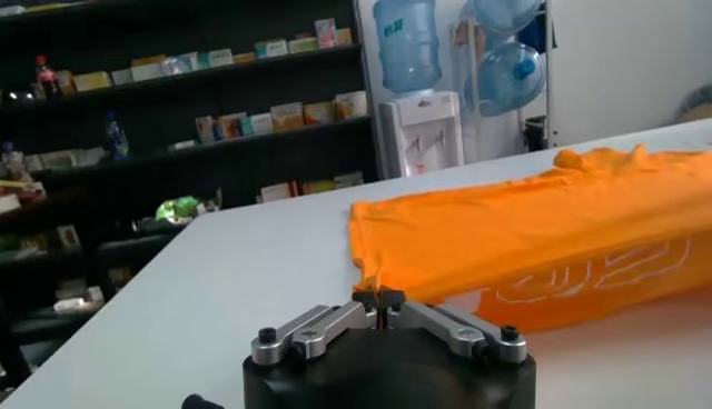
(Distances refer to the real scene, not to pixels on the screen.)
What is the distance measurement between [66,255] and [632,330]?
2130mm

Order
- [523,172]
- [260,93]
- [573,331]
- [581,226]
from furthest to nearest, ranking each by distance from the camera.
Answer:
[260,93] > [523,172] > [581,226] > [573,331]

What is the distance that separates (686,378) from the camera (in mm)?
196

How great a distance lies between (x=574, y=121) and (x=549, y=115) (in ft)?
1.65

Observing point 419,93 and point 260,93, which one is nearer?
point 419,93

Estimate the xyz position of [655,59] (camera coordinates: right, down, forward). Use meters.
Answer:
(1.614, -0.807, 1.968)

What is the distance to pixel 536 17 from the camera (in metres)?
1.55

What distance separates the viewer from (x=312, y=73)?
5.918ft

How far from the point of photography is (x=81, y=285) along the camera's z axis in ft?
6.56

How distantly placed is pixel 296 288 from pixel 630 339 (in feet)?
0.89

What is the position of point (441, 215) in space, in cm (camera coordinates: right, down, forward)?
(10.7, 0.9, 47.6)

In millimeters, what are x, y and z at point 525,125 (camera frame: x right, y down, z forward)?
(887, -441, 1938)

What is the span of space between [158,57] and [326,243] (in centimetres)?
158.0

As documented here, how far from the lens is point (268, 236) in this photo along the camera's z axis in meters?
0.52

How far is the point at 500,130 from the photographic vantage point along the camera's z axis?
201.3 centimetres

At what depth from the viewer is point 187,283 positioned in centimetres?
41.8

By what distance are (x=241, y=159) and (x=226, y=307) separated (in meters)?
1.64

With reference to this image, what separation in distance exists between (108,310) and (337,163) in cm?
159.0

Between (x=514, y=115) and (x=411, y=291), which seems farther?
(x=514, y=115)

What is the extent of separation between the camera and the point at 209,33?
1.72 meters

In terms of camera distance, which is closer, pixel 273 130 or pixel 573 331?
pixel 573 331

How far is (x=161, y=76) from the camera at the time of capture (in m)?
1.59

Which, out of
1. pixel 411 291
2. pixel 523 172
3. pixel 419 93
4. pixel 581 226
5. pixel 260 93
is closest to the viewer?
pixel 411 291
